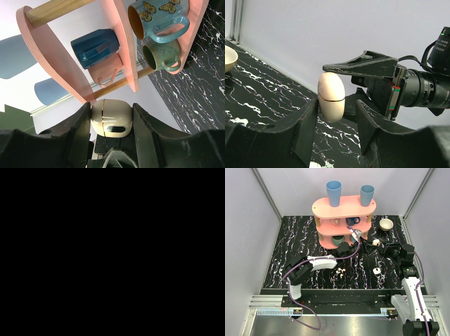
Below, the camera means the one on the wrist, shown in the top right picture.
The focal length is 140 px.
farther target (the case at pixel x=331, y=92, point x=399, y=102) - point x=399, y=102
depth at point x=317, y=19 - 51 cm
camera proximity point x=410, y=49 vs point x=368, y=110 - point x=368, y=110
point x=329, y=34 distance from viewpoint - 53 cm
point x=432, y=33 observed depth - 45 cm
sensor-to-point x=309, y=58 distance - 59 cm
